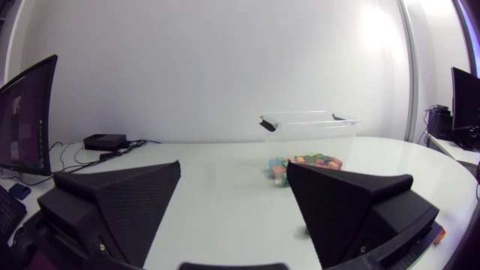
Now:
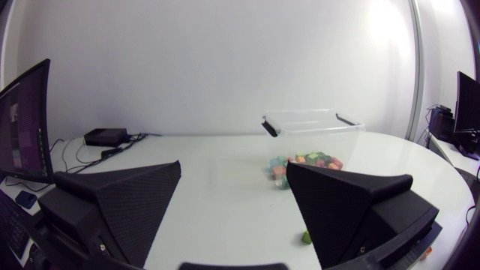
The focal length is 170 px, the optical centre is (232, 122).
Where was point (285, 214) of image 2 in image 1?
[286, 210]
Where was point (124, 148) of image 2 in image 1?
[123, 152]
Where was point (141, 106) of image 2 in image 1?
[141, 112]
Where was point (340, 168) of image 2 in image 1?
[340, 167]
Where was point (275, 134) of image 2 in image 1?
[273, 129]
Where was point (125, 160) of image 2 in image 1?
[124, 163]
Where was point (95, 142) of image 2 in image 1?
[94, 146]
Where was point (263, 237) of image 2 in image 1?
[264, 232]
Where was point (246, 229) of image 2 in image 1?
[245, 225]
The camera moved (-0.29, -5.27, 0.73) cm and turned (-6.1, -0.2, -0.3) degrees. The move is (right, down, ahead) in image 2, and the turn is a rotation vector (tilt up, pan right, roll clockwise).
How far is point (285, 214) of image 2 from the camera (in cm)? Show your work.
Match in image 1: (286, 210)
Lens distortion: too large to triangulate
Depth by eye ≈ 33.8 cm
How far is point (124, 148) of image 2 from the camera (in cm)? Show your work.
Match in image 1: (123, 152)
Lens distortion: too large to triangulate
Depth by eye ≈ 63.7 cm
